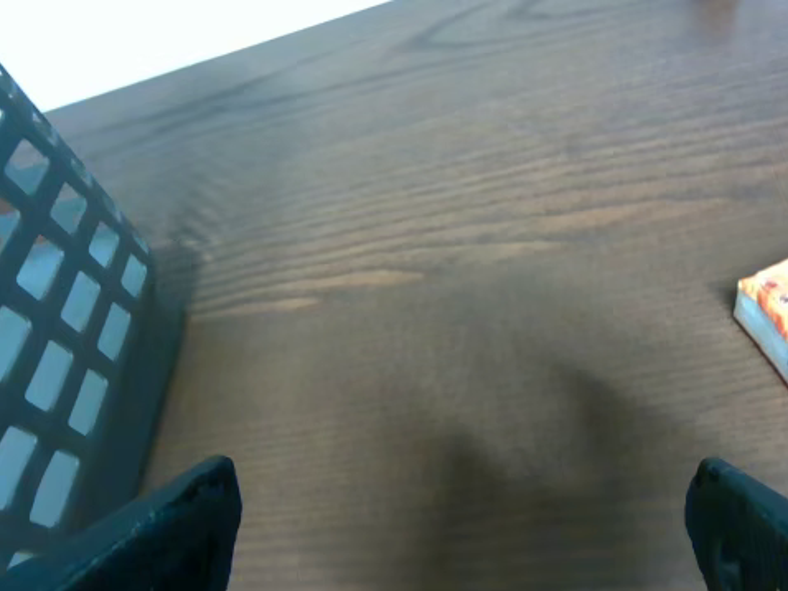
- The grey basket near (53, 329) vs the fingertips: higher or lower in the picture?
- higher
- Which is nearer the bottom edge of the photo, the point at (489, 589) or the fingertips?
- the point at (489, 589)
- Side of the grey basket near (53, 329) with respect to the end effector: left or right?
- left
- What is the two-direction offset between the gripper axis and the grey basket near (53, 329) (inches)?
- left by 6.3 in / down by 1.2 in
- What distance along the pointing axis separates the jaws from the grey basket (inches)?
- ~4.4 in
